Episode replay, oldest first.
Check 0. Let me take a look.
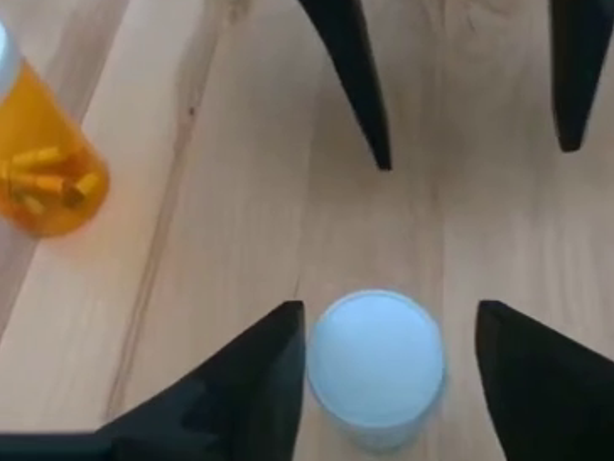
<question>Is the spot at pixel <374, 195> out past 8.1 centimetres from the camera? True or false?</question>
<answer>true</answer>
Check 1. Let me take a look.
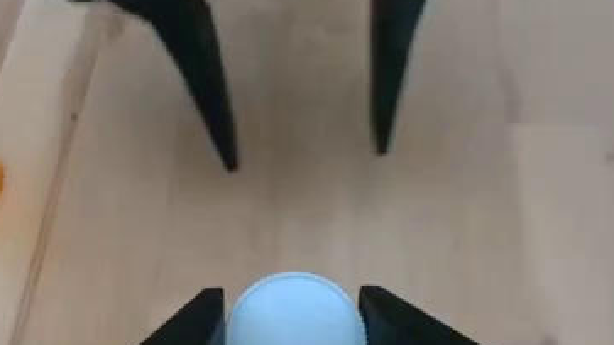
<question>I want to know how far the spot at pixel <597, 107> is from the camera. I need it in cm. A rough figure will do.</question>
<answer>approximately 25 centimetres</answer>
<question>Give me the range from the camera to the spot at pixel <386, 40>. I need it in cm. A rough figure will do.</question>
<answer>approximately 19 centimetres</answer>
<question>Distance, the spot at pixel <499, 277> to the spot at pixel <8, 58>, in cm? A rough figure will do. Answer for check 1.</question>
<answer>approximately 24 centimetres</answer>
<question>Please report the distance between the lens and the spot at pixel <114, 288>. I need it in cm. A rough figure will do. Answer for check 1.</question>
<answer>approximately 20 centimetres</answer>
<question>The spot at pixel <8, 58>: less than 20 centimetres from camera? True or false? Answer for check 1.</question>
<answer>false</answer>
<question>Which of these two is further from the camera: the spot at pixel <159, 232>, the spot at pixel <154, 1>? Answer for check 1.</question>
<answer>the spot at pixel <159, 232></answer>
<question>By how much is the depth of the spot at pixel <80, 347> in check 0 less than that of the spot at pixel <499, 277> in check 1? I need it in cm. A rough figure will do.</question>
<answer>3 centimetres</answer>
